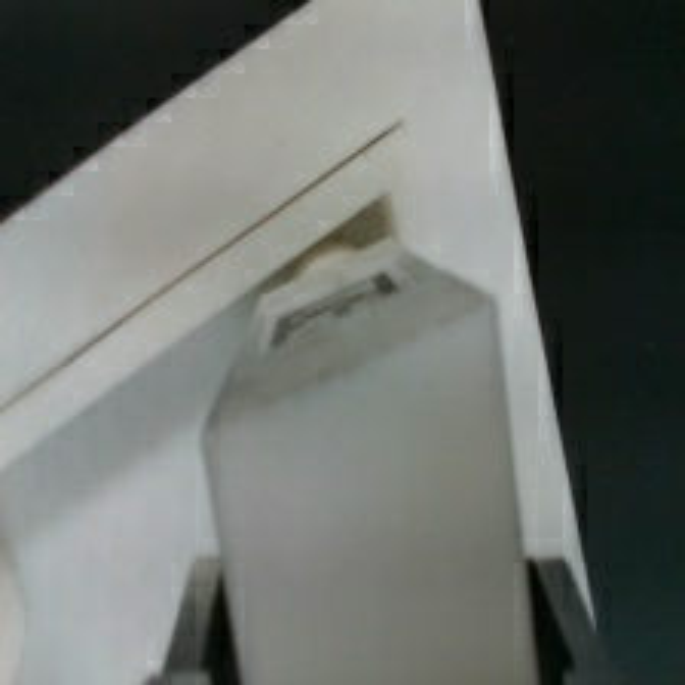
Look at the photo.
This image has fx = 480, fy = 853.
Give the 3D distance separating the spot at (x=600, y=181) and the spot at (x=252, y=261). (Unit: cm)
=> 10
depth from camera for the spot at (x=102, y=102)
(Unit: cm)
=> 13
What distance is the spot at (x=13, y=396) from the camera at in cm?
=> 11
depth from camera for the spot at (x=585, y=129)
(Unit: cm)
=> 14
